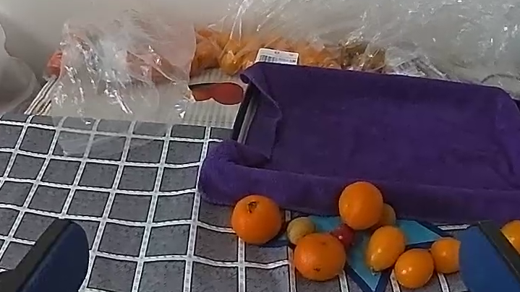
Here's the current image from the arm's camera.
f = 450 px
(1) Where the large orange at (x=255, y=219) is the reference, is the purple towel at (x=448, y=150) right or left of it in the photo?
Solution: Right.
(2) To be placed on the purple towel at (x=448, y=150), does the large orange at (x=255, y=219) have to go down or up in the frame?
Solution: Up.
(3) Is the large orange at (x=255, y=219) narrower than 0.02 m or not?
Solution: No.
